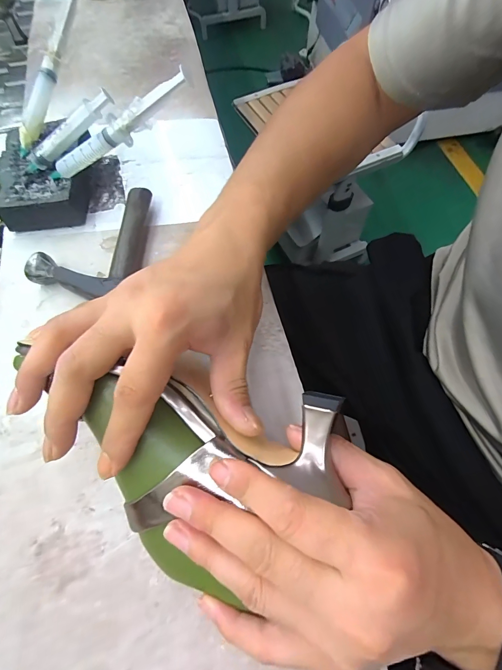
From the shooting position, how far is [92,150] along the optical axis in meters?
0.285

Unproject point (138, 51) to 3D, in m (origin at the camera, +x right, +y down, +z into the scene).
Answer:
(-0.167, -0.418, 0.463)

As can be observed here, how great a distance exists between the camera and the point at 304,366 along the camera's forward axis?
1.730ft

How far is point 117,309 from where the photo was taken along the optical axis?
182 millimetres

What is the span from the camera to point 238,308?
0.198 m

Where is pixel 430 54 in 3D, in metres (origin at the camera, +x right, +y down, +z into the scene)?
(0.130, -0.204, 0.235)

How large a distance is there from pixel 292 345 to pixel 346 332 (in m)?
0.088

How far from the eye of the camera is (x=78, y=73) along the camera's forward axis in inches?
16.71

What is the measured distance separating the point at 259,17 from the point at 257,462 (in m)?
2.700

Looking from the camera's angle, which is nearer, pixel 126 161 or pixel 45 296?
pixel 45 296

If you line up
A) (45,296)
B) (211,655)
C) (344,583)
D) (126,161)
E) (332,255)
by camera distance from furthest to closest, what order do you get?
(332,255) → (126,161) → (45,296) → (211,655) → (344,583)

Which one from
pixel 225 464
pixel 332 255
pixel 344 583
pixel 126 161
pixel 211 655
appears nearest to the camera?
pixel 344 583

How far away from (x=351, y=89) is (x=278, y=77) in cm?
166.7

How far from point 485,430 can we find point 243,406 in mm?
229

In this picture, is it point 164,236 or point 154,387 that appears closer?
point 154,387

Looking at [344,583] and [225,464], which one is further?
[225,464]

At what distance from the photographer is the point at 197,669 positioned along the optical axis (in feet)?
0.650

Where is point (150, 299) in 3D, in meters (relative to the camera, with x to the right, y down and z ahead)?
(-0.056, -0.020, 0.177)

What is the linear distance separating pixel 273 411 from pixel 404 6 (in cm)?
32.2

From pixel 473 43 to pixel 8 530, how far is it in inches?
17.95

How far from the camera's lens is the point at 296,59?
5.002ft

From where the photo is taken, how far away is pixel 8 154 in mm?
326

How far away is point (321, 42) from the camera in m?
1.478
